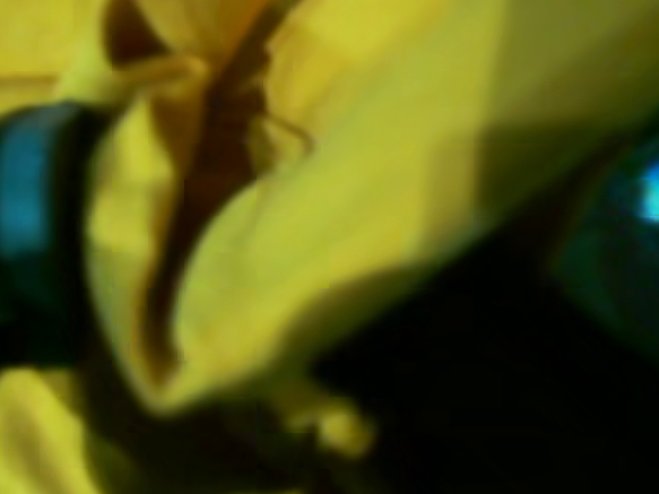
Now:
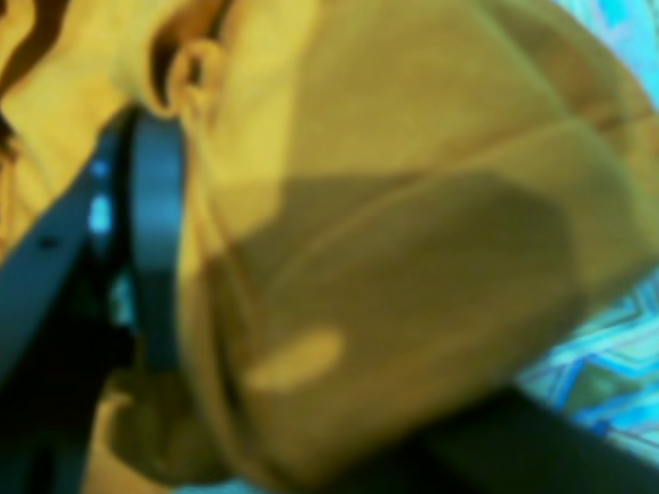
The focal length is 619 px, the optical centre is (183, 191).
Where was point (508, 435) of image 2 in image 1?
on the gripper
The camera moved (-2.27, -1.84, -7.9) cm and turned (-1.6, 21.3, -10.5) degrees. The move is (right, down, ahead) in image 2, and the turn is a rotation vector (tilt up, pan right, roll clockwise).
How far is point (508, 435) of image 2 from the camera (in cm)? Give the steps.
In image 1: it moves with the camera, so can't triangulate
Depth ≈ 5.9 cm
